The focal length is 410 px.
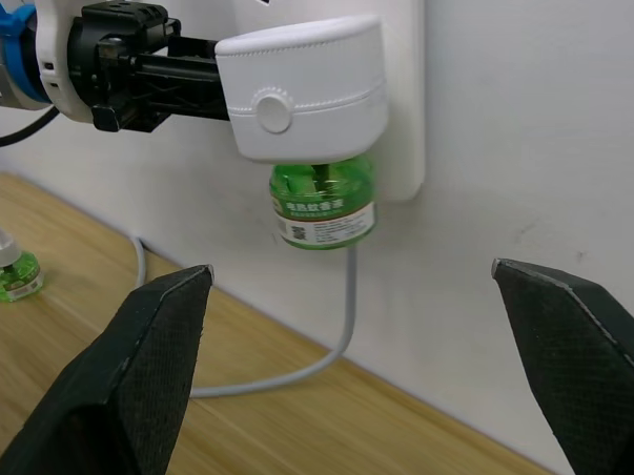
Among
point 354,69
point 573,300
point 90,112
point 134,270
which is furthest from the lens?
point 134,270

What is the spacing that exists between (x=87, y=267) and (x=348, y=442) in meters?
0.332

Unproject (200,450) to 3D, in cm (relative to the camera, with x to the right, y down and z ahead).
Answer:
(-8.6, 15.7, 30.3)

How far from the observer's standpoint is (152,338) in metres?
0.069

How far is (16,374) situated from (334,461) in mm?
278

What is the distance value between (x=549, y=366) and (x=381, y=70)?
10.8 cm

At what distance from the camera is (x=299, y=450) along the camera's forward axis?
307 millimetres

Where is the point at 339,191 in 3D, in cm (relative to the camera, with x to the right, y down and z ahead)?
(0.9, -1.8, 16.4)

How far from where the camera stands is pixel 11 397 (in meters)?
0.334

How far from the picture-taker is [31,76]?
201 mm

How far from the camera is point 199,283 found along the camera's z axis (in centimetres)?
9.5

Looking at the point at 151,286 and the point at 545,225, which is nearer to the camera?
the point at 151,286

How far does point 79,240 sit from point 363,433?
38.7 centimetres

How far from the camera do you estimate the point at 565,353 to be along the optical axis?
0.074 m

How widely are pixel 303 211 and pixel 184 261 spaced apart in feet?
1.049

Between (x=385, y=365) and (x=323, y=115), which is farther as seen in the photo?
(x=385, y=365)

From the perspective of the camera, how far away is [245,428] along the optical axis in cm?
31.7

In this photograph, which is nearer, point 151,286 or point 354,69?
point 151,286

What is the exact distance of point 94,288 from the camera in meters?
0.426

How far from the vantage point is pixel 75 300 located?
1.355ft

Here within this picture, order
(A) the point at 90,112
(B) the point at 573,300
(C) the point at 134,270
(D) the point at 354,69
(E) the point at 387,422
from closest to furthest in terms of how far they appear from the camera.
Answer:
(B) the point at 573,300 < (D) the point at 354,69 < (A) the point at 90,112 < (E) the point at 387,422 < (C) the point at 134,270

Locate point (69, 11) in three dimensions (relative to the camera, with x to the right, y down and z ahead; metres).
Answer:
(-0.113, -0.103, 0.184)

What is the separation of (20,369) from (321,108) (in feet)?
1.219
